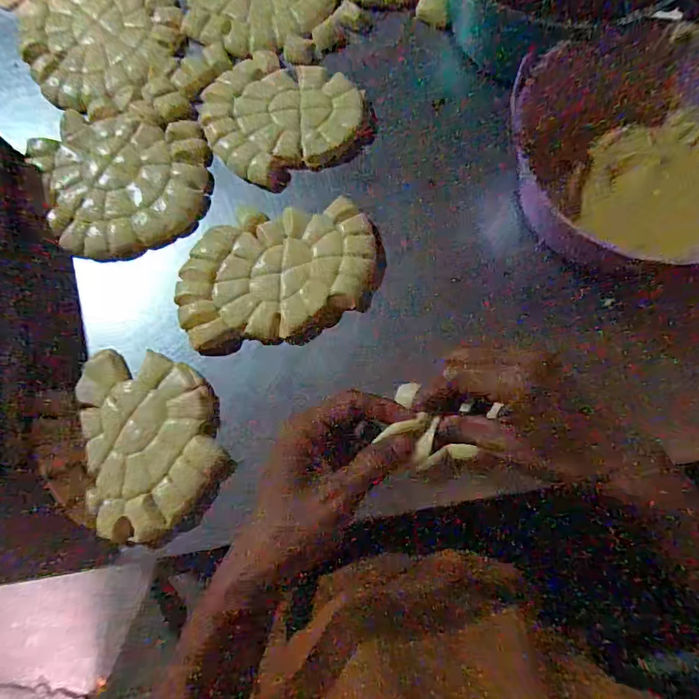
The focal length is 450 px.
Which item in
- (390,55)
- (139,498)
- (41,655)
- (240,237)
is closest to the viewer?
(139,498)

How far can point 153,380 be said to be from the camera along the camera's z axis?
52.9cm

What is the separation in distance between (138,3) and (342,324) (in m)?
0.555

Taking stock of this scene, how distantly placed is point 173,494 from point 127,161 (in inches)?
16.79

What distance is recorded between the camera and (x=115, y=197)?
585 millimetres

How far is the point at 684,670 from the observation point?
0.245 metres

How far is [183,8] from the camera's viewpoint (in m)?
0.635

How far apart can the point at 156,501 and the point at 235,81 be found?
54.2 centimetres

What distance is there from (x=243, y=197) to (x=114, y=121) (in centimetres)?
20.1

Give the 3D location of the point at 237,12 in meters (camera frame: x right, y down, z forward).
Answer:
(-0.156, -0.467, 0.626)

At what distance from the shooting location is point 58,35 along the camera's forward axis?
24.72 inches

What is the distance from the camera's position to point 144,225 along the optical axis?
0.581m

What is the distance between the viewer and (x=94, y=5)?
640mm

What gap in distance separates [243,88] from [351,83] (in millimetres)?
146

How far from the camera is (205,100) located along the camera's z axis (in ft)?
1.972

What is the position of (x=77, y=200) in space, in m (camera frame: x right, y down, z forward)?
(-0.353, -0.193, 0.585)

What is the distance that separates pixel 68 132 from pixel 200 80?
0.190m

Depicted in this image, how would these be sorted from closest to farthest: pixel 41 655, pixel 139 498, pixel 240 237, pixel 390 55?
1. pixel 139 498
2. pixel 240 237
3. pixel 390 55
4. pixel 41 655

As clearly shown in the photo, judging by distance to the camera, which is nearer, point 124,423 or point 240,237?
point 124,423

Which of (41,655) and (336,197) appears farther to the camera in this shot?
(41,655)

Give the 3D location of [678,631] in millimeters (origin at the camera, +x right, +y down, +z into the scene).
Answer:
(186, 159, 254)

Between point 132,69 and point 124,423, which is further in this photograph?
point 132,69

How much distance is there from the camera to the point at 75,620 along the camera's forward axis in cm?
137.7
